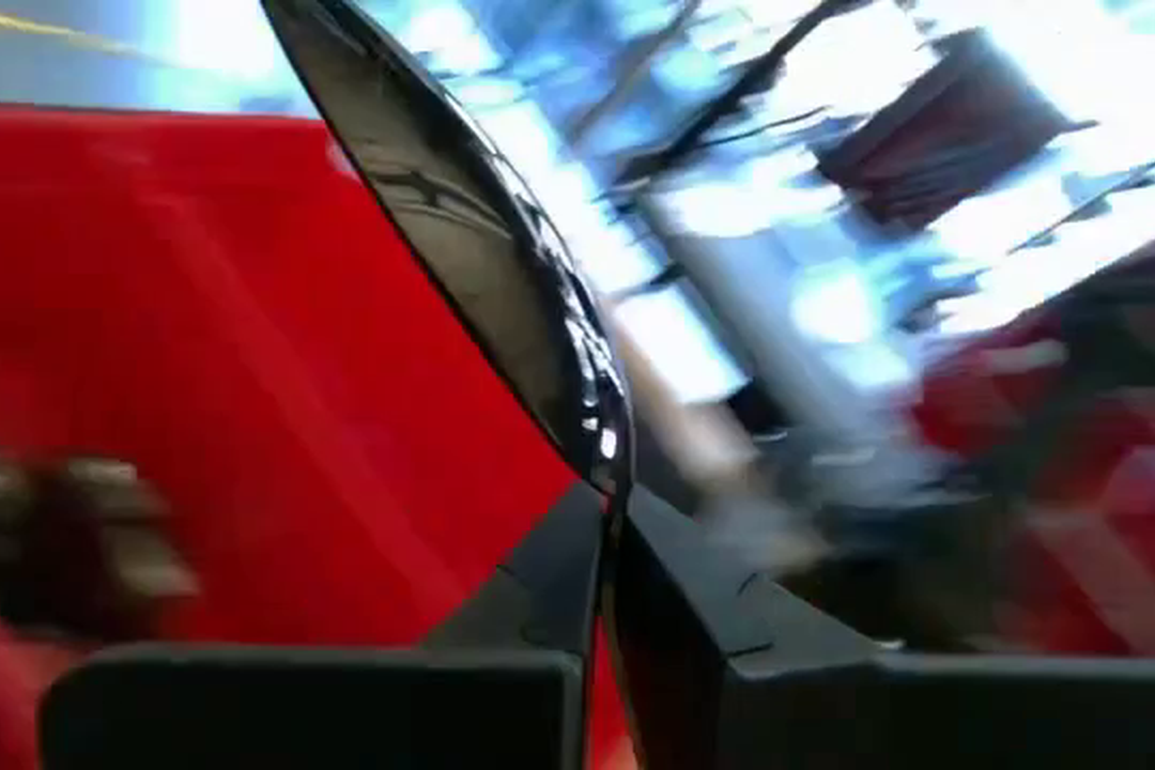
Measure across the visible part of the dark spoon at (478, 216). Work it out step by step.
Actual span ≈ 1.7 cm
Edge pixels: (418, 259), (523, 185)
Span in pixels = √((523 − 418)² + (259 − 185)²) = 128 px
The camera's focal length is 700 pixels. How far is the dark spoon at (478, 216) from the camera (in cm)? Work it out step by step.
Depth = focal length × actual span ÷ span in pixels = 700 × 1.7 ÷ 128 = 9.3 cm
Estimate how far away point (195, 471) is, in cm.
22.5
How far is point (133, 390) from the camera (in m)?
0.23
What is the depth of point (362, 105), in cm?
10.3
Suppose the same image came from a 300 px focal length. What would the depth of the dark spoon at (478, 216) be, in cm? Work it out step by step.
Depth = focal length × actual span ÷ span in pixels = 300 × 1.7 ÷ 128 = 4.0 cm
